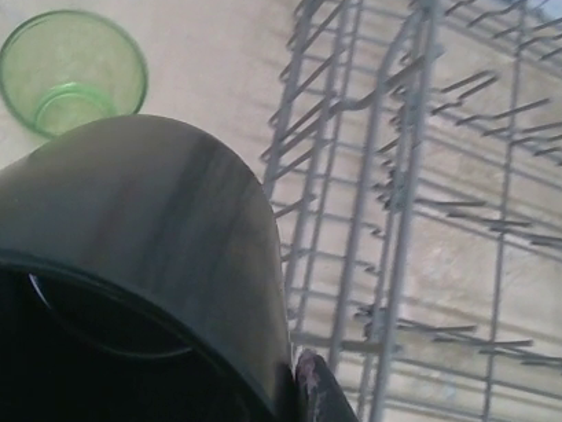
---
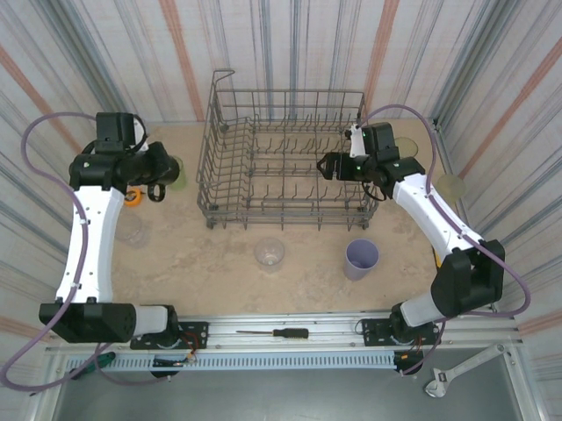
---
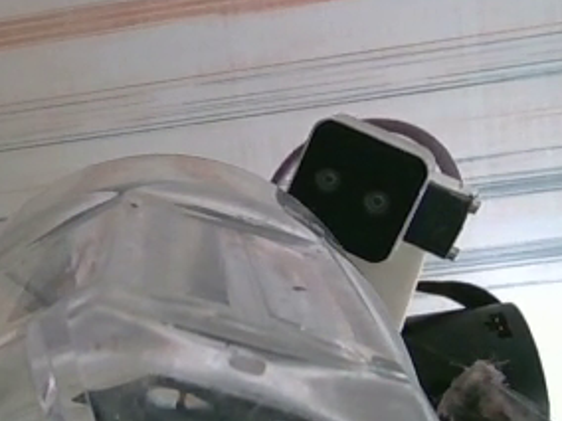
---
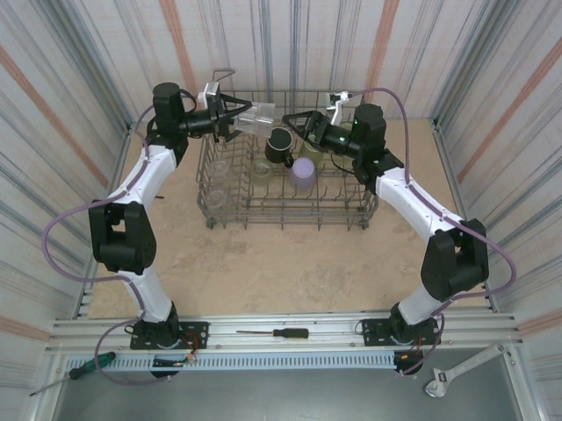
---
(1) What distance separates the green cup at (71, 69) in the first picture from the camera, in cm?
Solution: 39.5
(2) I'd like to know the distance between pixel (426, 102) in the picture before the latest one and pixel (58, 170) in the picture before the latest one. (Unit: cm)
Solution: 37.9
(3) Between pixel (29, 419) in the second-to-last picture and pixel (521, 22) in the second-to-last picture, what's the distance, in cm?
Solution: 77.9
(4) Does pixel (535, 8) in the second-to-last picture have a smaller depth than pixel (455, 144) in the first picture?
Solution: No.
